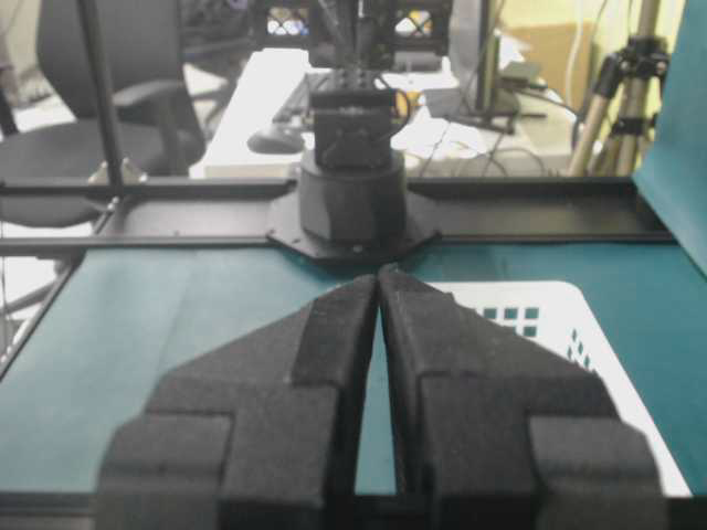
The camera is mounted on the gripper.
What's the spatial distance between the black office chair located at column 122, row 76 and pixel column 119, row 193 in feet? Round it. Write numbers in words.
Three feet.
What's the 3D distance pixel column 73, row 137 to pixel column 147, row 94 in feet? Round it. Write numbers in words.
One foot.
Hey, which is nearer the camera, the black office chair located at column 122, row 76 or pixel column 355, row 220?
Pixel column 355, row 220.
